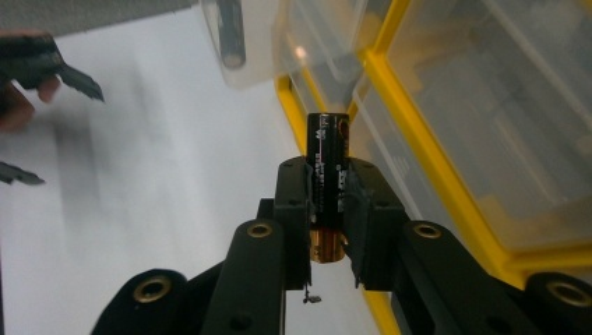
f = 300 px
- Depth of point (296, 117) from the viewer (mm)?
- 367 mm
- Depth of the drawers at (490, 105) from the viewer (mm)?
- 116 mm
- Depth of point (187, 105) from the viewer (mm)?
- 396 mm
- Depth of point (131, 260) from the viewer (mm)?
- 323 mm
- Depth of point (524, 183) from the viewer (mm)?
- 114 mm
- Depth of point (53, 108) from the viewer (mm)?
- 383 mm
